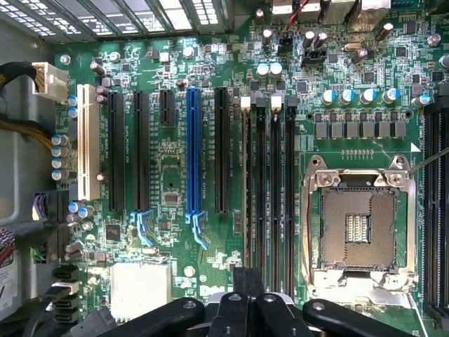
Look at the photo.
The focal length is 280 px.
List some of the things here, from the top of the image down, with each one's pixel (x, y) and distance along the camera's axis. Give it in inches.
- cylindrical capacitor: [259, 14], 7.5 in
- cylindrical capacitor: [386, 29], 7.1 in
- cylindrical capacitor: [309, 36], 7.3 in
- cylindrical capacitor: [266, 38], 7.5 in
- cylindrical capacitor: [320, 41], 7.4 in
- cylindrical capacitor: [361, 54], 7.2 in
- cylindrical capacitor: [95, 67], 8.1 in
- cylindrical capacitor: [262, 70], 7.6 in
- cylindrical capacitor: [369, 95], 7.3 in
- cylindrical capacitor: [348, 95], 7.4 in
- cylindrical capacitor: [328, 97], 7.4 in
- black PCIe slot: [116, 107], 8.1 in
- black PCIe slot: [141, 111], 8.1 in
- white PCI slot: [88, 118], 8.0 in
- black PCIe slot: [222, 136], 7.9 in
- cylindrical capacitor: [59, 140], 8.3 in
- cylindrical capacitor: [57, 151], 8.4 in
- cylindrical capacitor: [60, 174], 8.4 in
- cylindrical capacitor: [87, 211], 8.3 in
- cylindrical capacitor: [76, 246], 8.5 in

